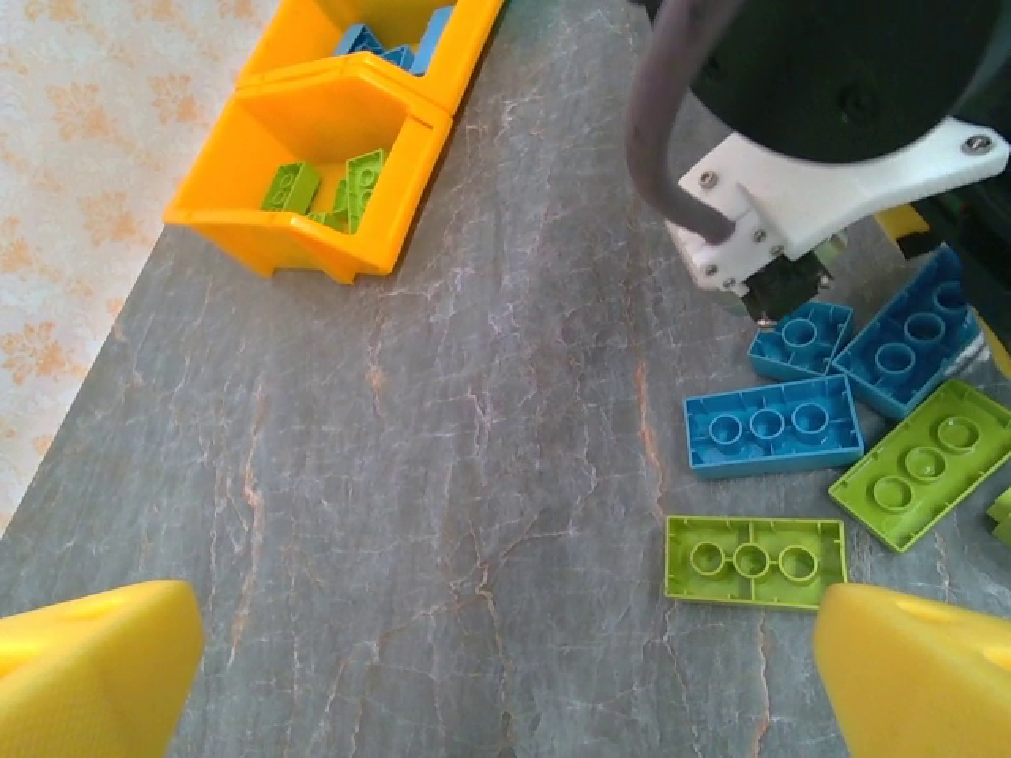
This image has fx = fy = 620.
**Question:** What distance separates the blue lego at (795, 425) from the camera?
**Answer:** about 24.2 centimetres

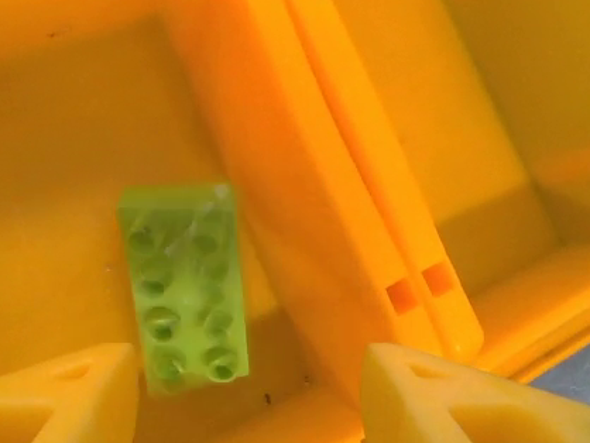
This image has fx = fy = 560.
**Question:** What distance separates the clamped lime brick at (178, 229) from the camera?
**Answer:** about 16.2 centimetres

